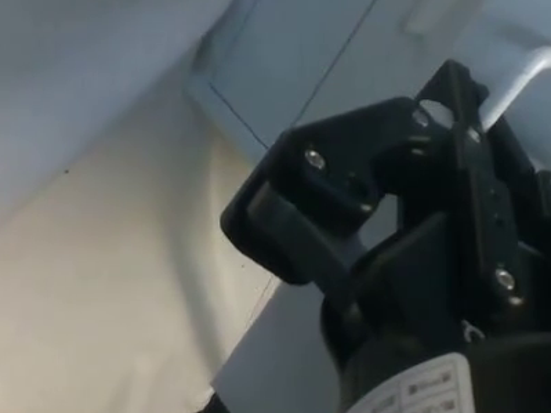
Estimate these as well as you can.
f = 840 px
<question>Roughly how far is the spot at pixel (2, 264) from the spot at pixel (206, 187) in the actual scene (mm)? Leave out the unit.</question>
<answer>170</answer>
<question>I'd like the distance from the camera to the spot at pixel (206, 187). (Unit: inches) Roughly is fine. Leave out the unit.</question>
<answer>28</answer>
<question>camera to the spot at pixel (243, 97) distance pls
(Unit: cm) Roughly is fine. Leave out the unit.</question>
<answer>57</answer>
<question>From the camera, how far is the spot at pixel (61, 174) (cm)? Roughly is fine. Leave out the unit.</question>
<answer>59</answer>
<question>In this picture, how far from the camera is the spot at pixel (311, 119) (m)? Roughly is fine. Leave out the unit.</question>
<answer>0.53</answer>
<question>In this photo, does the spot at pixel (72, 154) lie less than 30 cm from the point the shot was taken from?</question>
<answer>nope</answer>
